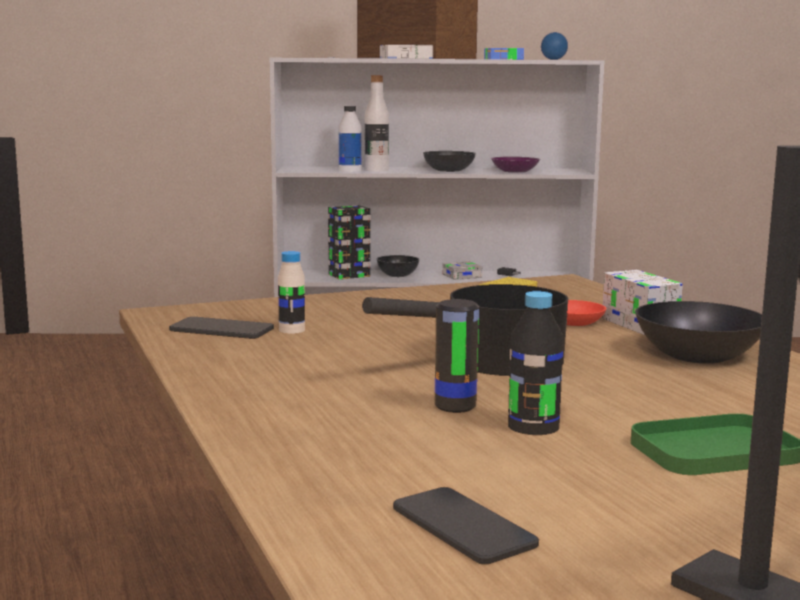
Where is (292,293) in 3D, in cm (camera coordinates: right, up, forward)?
(-17.0, 1.0, 161.6)

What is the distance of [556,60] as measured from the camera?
95.08 inches

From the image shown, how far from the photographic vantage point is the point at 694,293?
4.159 m

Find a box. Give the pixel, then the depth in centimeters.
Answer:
[634, 295], 165.3 centimeters

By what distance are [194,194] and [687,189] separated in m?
1.955

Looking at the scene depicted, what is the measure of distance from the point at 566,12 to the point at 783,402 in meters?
3.360

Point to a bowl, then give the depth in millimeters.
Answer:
[699,319], 1594 millimeters

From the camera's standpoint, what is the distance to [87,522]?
245.3cm

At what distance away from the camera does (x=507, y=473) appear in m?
1.077

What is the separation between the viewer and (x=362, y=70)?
2.573 m

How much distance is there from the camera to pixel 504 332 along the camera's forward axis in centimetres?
140.0

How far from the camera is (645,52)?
394.3 cm

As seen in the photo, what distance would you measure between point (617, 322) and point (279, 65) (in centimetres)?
123.0

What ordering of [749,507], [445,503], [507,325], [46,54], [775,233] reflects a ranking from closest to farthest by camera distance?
[775,233] < [749,507] < [445,503] < [507,325] < [46,54]

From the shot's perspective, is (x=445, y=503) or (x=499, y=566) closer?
(x=499, y=566)

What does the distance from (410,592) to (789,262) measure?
0.392m

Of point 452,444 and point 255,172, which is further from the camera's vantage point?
point 255,172

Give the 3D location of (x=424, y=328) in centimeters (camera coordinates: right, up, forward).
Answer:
(4.0, -4.6, 166.8)

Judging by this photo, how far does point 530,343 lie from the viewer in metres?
1.166
